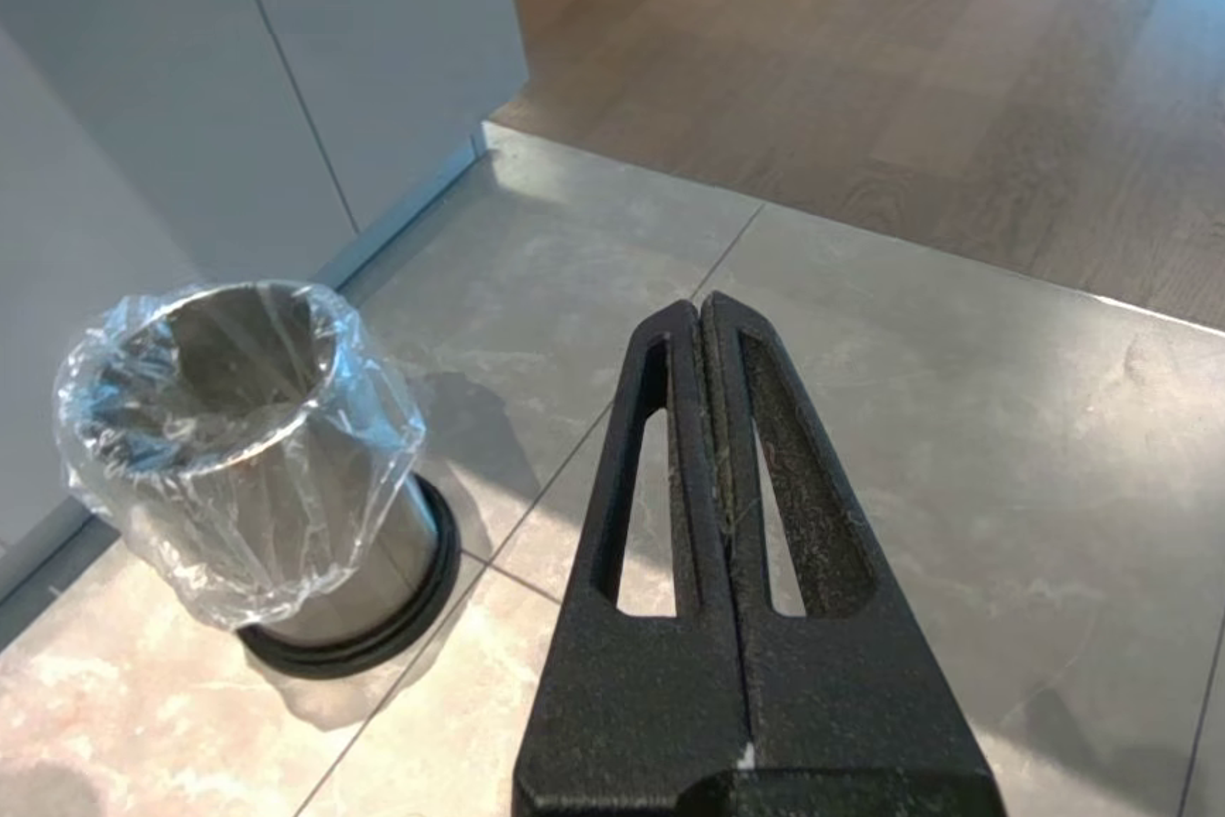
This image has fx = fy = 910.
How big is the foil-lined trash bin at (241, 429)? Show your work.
True size ≈ 37.3 cm
Edges: (117, 304), (431, 622)
Apparent size = √((431 − 117)² + (622 − 304)²) = 447 px
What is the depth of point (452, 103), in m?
1.088
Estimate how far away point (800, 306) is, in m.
1.026
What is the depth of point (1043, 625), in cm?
75.4
